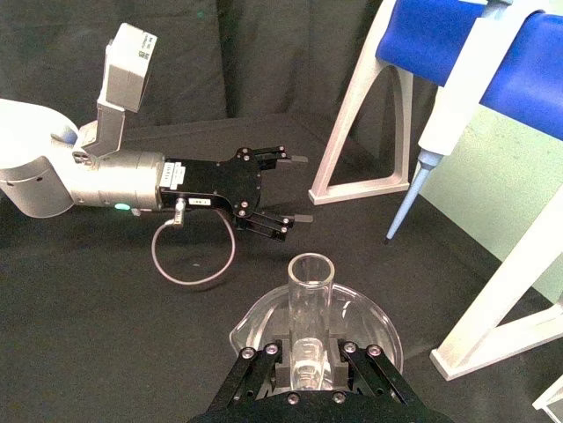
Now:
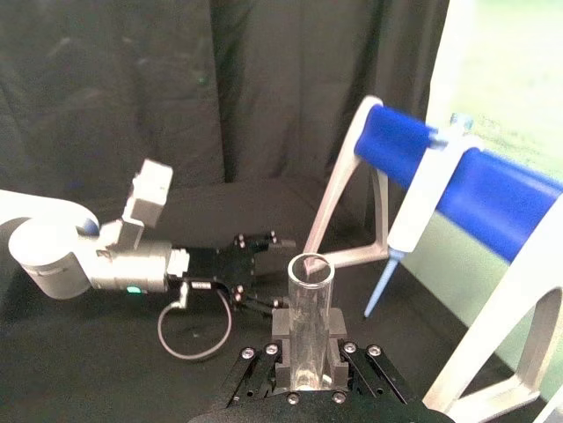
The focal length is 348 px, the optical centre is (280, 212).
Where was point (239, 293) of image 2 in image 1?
[243, 208]
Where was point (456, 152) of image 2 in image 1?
[517, 18]
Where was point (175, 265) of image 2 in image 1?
[169, 178]
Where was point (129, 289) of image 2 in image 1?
[117, 206]
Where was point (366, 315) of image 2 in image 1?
[389, 237]
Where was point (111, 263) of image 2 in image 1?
[93, 173]
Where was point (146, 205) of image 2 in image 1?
[122, 77]
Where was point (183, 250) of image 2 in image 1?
[178, 163]
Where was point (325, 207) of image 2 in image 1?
[340, 126]
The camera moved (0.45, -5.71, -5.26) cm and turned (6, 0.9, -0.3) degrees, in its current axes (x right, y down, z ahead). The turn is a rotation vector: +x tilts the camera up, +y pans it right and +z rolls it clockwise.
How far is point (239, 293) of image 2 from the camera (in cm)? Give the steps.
Match in image 1: (243, 208)
Lens distortion: small
Without the rotation = (243, 208) rotated by (-6, -0.9, 0.3) degrees = (237, 244)
Shift in y = 244 − 293 = -49 px
Pixels from centre = 244 − 212 = 32 px
Depth = (focal length × move down − pixels from centre × move ahead) / shift = (348 × (-5.71) − 32 × (-5.26)) / (-49) = (-1987.08 − (-168.32)) / (-49) = -1818.76 / (-49) = 37.1 cm
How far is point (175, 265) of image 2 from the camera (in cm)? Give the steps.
Match in image 1: (169, 178)
Lens distortion: small
Without the rotation = (169, 178) rotated by (-6, -0.9, 0.3) degrees = (164, 214)
Shift in y = 214 − 265 = -51 px
Pixels from centre = 214 − 212 = 2 px
Depth = (focal length × move down − pixels from centre × move ahead) / shift = (348 × (-5.71) − 2 × (-5.26)) / (-51) = (-1987.08 − (-10.52)) / (-51) = -1976.56 / (-51) = 38.8 cm
